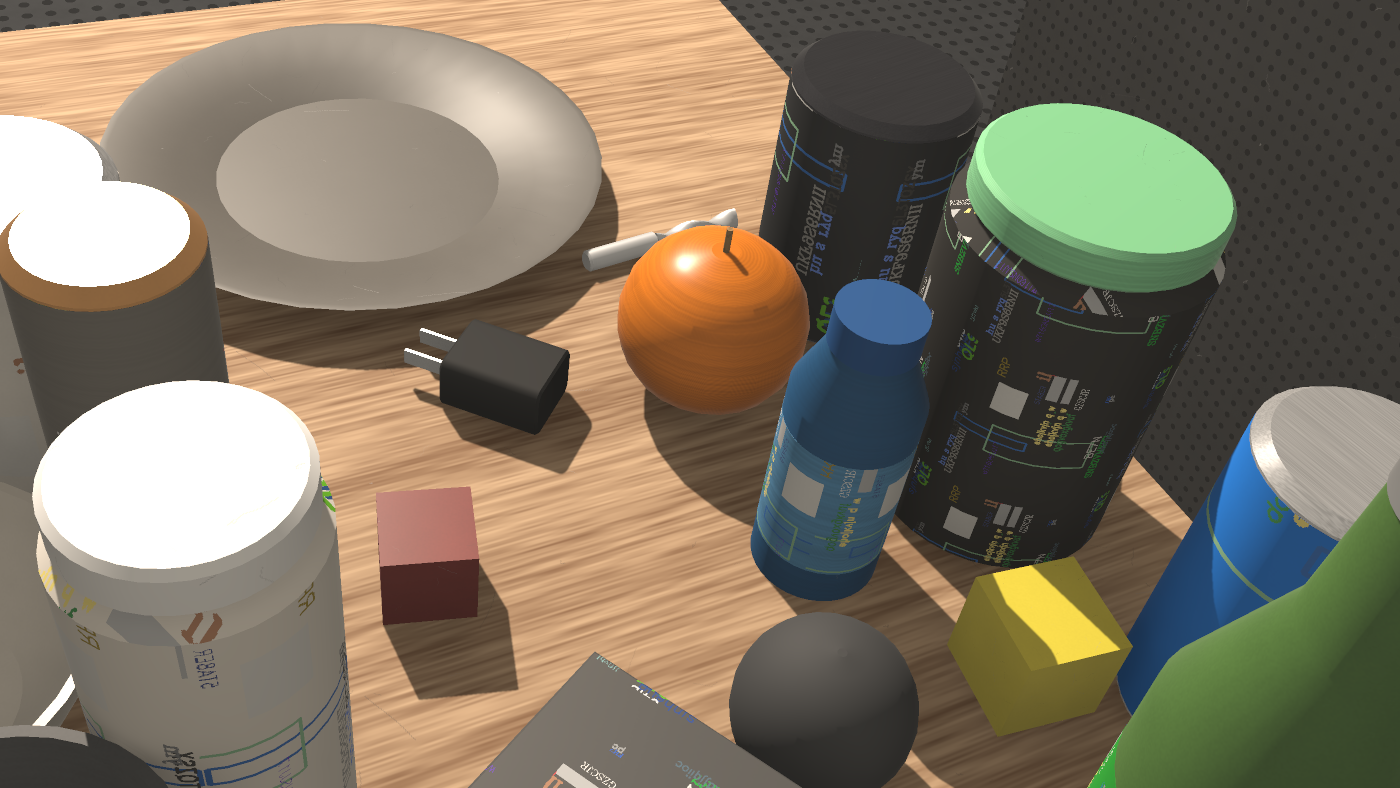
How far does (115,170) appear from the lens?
43.3 centimetres

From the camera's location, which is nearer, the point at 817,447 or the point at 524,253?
the point at 817,447

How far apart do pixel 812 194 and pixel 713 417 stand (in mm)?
94

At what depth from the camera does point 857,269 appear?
54.6 cm

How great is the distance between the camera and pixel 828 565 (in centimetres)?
47.0

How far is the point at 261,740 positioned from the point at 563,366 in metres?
0.226

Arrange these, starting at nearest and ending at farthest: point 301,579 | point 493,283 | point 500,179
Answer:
point 301,579 → point 493,283 → point 500,179

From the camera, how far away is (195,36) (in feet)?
2.246

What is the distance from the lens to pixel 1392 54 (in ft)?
2.418

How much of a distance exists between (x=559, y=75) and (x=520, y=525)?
296mm

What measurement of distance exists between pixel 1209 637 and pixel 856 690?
0.119m

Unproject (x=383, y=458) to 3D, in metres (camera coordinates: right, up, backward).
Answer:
(-0.115, -0.023, -0.505)

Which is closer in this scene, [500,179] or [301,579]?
[301,579]

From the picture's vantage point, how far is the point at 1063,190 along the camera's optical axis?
0.424m

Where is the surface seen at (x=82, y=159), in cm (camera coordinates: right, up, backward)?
(-19.0, 7.2, -43.0)

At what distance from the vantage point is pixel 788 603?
481 mm

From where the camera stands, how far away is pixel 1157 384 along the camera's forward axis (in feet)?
1.470
